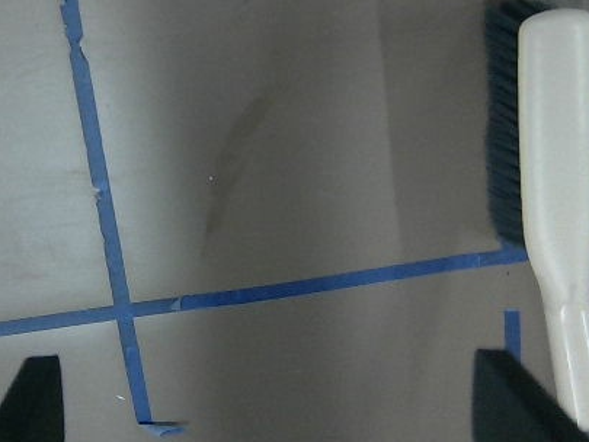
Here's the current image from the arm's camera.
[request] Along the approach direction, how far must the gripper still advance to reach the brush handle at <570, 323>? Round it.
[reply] Still 0.20 m.
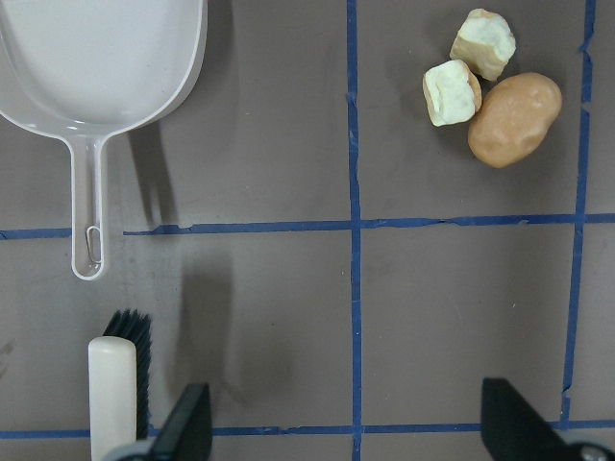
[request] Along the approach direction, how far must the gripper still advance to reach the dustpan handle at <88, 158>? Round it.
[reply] Still 0.26 m.
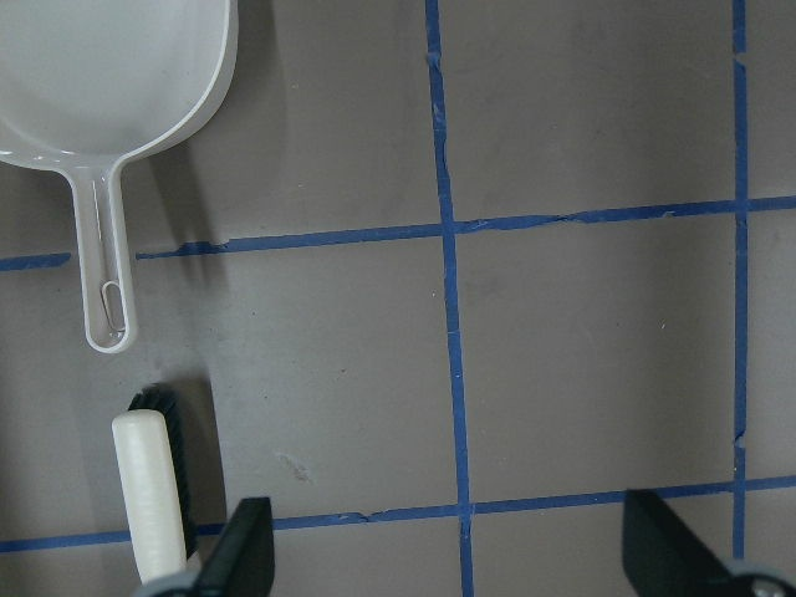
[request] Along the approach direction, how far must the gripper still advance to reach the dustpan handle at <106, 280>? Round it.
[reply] Still 0.24 m.
